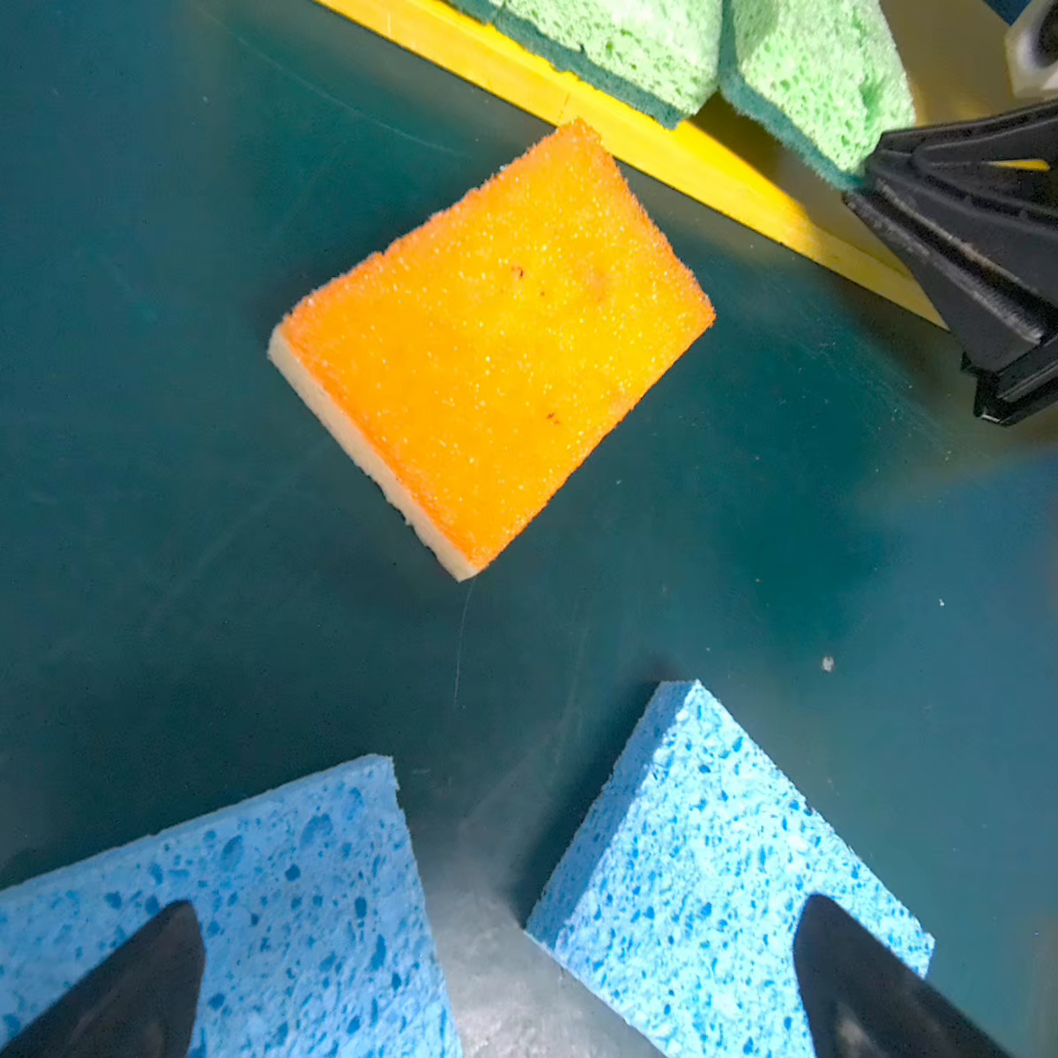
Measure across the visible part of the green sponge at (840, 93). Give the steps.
Actual size ≈ 6.2 cm
Endpoints: (723, 93), (910, 93)
Size in the image = 910 - 723 = 187 px
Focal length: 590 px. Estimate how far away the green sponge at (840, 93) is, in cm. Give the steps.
Distance from the camera = focal length * actual size / size in the image = 590 * 6.2 / 187 = 19.6 cm
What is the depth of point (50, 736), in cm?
11.5
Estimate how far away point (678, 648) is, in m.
0.183
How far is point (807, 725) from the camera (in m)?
0.200
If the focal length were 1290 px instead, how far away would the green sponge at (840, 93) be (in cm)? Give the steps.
Distance from the camera = focal length * actual size / size in the image = 1290 * 6.2 / 187 = 42.8 cm
